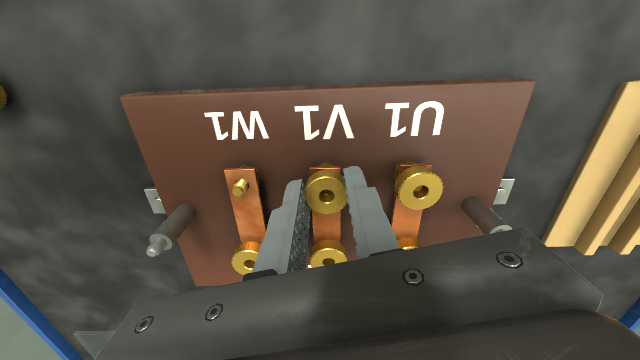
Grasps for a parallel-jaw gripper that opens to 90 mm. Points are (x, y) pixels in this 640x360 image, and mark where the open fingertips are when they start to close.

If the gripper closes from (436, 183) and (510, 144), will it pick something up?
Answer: No

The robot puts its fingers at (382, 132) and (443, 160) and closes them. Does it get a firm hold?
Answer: No

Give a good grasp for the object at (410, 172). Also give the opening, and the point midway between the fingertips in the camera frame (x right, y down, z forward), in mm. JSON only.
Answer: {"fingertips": [[378, 195], [442, 154]], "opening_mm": 49, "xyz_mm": [60, -3, 161]}

